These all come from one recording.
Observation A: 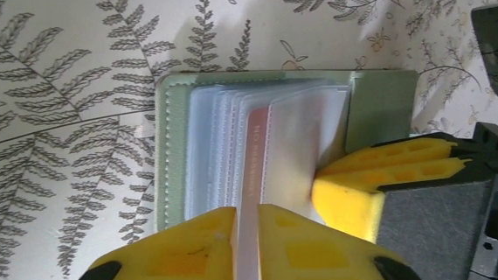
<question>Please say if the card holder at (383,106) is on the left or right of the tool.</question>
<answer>right</answer>
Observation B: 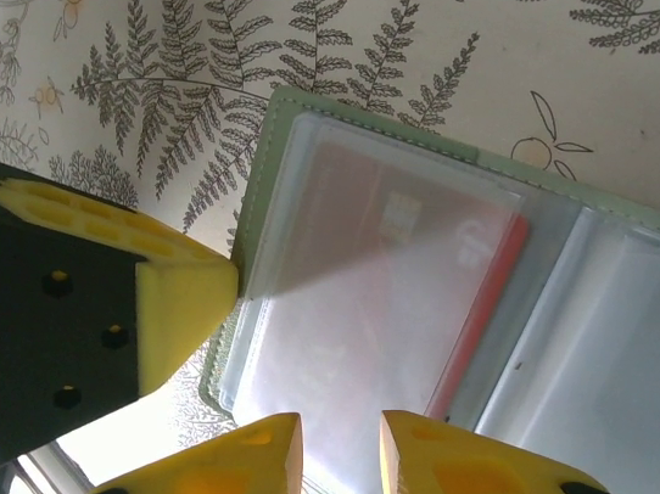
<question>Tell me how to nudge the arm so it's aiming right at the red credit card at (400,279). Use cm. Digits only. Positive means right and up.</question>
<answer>[+1.4, +1.8]</answer>
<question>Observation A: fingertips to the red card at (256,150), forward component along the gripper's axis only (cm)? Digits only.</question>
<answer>3.7</answer>
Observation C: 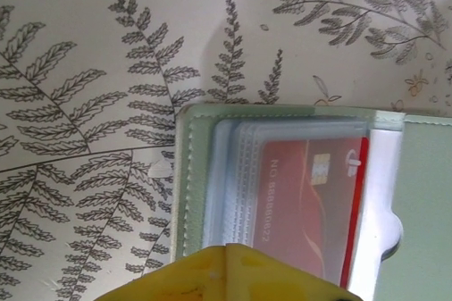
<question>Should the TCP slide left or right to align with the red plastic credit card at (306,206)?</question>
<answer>right</answer>
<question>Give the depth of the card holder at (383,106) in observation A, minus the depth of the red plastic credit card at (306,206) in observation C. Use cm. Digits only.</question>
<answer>7.1</answer>
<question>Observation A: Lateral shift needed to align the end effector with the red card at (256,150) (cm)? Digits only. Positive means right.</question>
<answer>+0.4</answer>
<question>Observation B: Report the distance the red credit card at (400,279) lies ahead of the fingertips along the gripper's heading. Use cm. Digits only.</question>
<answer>3.2</answer>
